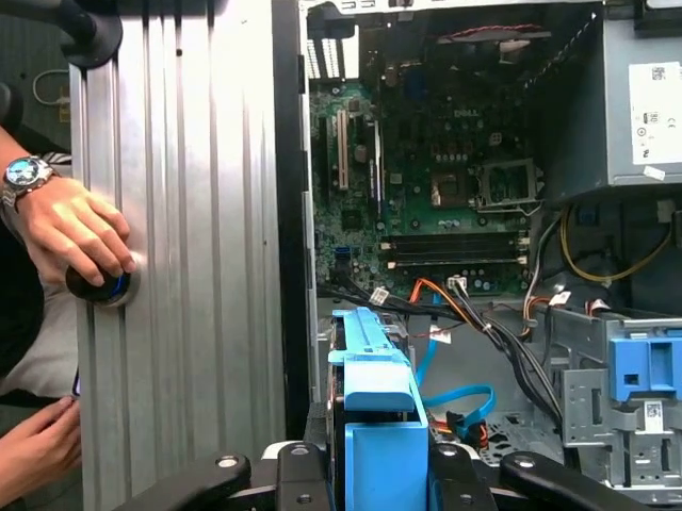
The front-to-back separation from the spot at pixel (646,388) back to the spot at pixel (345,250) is 15.7cm.
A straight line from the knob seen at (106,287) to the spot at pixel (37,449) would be 27.3cm long.
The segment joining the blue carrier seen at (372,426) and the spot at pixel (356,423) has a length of 0.6cm.
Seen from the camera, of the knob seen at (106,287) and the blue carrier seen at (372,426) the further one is the knob.
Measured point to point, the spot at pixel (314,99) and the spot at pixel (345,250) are 17.6cm apart.
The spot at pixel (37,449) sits 55.5cm from the camera.
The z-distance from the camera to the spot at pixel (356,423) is 11.7cm.
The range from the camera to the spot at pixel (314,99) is 48.0cm.
